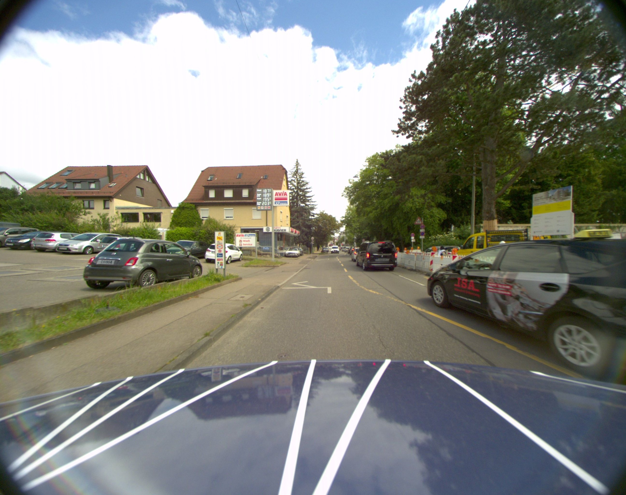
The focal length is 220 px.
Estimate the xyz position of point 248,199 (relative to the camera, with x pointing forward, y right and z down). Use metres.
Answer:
(28.90, -8.59, -6.61)

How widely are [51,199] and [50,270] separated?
2051 centimetres

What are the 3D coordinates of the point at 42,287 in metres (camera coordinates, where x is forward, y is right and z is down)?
(6.89, -8.52, 1.19)

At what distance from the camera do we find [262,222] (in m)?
29.0

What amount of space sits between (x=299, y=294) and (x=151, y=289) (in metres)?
4.51

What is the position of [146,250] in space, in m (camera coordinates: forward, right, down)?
(6.40, -4.89, 0.00)

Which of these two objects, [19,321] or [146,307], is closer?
[19,321]

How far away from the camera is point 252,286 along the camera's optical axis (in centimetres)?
896

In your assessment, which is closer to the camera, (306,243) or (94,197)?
(94,197)

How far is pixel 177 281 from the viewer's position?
7.56m

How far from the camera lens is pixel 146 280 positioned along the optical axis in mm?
6171

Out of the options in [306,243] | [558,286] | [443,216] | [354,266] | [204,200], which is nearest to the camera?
[558,286]

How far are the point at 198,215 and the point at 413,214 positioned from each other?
2746cm

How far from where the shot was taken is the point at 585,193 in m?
25.1

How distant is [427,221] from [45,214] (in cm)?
4012

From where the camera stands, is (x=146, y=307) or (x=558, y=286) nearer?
(x=558, y=286)

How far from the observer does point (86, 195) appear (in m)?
29.7

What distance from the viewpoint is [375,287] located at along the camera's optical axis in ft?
28.6

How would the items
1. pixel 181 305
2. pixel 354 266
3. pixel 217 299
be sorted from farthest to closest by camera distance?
pixel 354 266 → pixel 217 299 → pixel 181 305

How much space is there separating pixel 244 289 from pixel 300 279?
13.0 feet

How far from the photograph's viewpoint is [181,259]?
25.1 ft

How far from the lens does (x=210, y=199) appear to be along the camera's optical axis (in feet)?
95.8

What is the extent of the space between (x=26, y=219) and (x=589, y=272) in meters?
33.8
